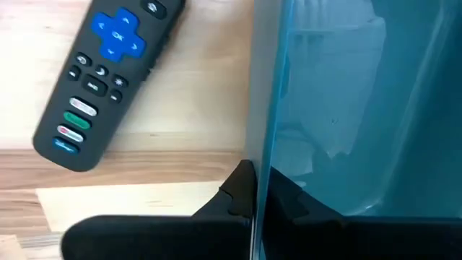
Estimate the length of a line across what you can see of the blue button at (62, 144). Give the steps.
True size ~ 1.6 cm
Edge pixels: (53, 140), (78, 152)
Apparent size = sqrt((78 - 53)**2 + (152 - 140)**2) = 28 px
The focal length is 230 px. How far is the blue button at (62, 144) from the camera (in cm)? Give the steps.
Distance from the camera = focal length * true size / apparent size = 230 * 1.6 / 28 = 13.1 cm
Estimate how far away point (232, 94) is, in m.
0.159
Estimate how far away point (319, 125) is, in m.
0.169
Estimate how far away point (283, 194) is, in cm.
7.2
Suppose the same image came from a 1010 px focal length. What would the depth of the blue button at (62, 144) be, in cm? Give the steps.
Distance from the camera = focal length * true size / apparent size = 1010 * 1.6 / 28 = 57.7 cm
